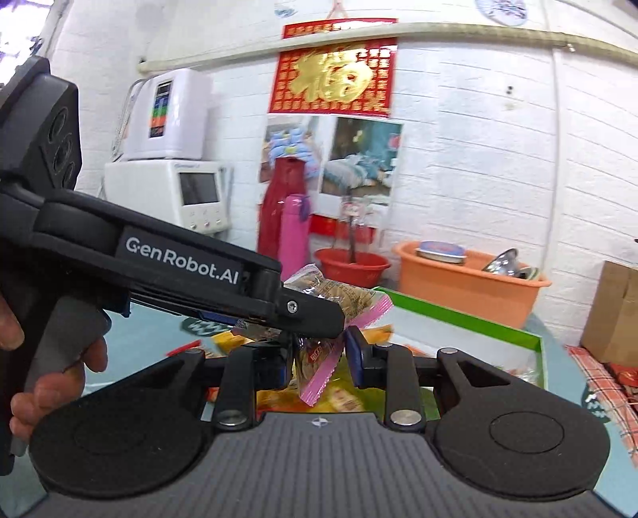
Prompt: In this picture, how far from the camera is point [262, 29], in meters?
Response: Estimated at 0.749 m.

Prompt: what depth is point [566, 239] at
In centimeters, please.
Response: Depth: 57.7 cm.

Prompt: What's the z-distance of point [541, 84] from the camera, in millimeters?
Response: 519 mm from the camera.

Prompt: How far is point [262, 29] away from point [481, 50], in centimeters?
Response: I'd say 68.1 cm.

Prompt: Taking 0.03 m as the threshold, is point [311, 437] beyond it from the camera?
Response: Yes

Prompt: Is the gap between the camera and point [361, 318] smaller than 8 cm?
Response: No

